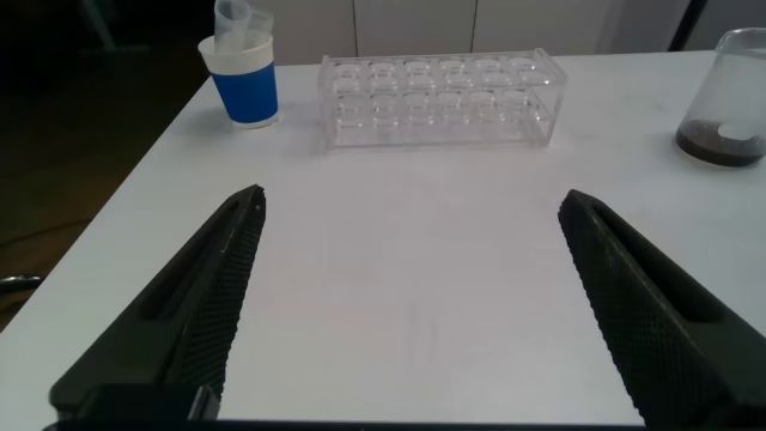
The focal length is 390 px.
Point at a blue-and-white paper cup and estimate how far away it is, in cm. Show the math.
Location: (241, 70)
Edge pixels: (214, 83), (275, 78)
Size in pixels = √((275 - 214)² + (83 - 78)²) = 61 px
Physical size ≈ 6.5 cm
Distance from the camera = focal length × physical size / size in pixels = 390 × 6.5 / 61 = 41.6 cm
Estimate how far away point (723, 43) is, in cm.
33.7
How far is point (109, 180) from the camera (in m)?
1.724
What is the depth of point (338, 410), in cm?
21.8
